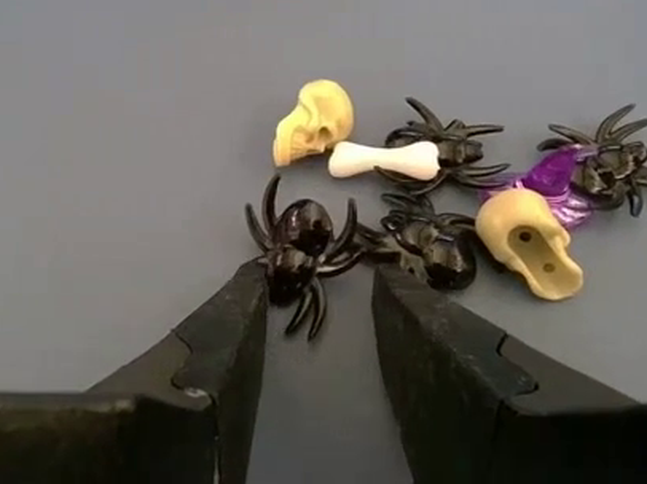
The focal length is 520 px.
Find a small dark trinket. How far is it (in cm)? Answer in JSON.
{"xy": [431, 242], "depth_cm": 11.1}
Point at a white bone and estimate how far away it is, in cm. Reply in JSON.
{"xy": [413, 160], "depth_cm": 11.8}
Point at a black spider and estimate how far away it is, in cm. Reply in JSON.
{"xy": [306, 255], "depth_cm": 11.2}
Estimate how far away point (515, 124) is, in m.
0.128
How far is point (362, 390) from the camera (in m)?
0.100
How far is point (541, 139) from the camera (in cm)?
12.6
